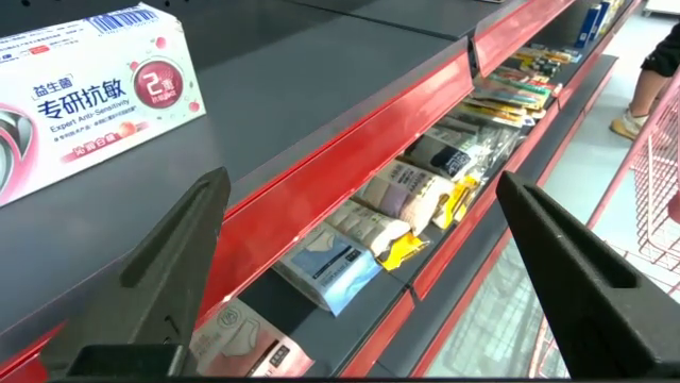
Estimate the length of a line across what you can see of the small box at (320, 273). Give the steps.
Real size ≈ 12.6 cm
Endpoints: (302, 293), (352, 240)
Apparent size = sqrt((352 - 302)^2 + (293 - 240)^2) = 73 px
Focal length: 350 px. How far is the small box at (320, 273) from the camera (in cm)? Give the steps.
Distance = focal length * real size / apparent size = 350 * 12.6 / 73 = 60.4 cm
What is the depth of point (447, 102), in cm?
31.1
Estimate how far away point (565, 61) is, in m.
1.26
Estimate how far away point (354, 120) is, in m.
0.23
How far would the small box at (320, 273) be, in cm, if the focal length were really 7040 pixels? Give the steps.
Distance = focal length * real size / apparent size = 7040 * 12.6 / 73 = 1215.1 cm
